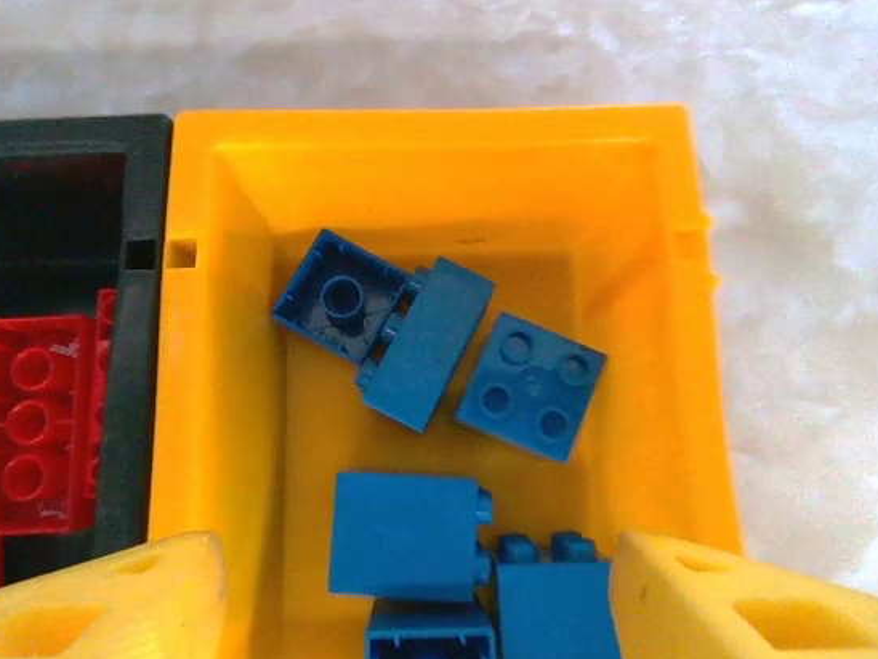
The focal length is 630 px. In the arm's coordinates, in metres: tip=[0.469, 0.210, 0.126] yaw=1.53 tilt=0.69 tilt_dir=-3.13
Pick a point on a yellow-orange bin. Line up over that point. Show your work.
Yellow-orange bin: at (431, 135)
Going straight down, the gripper lands at: (431, 527)
Offset right in the picture ≈ 0.002 m
Offset up in the picture ≈ 0.089 m
Picture right, in the arm's axes = (cos(yaw), sin(yaw)) = (cos(1.53), sin(1.53)) = (0.041, 0.999)
Picture up, in the arm's axes = (-sin(yaw), cos(yaw)) = (-0.999, 0.041)
Move = offset right * picture right + offset up * picture up = 0.002 * (0.041, 0.999) + 0.089 * (-0.999, 0.041) = (-0.089, 0.006) m
Goal = tip + move = (0.469, 0.210) + (-0.089, 0.006) = (0.380, 0.216) m
Distance to move = sqrt((-0.089)^2 + 0.006^2) = 0.089 m
Lined up before the move (within 0.02 m)? 0.089 >= 0.02, so no
